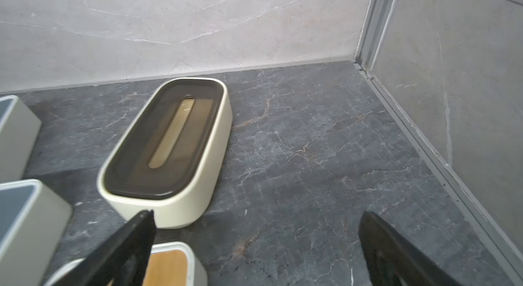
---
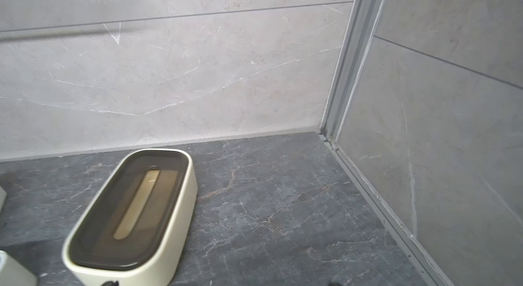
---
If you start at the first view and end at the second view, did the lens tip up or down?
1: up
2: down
1
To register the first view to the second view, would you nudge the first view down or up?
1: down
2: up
1
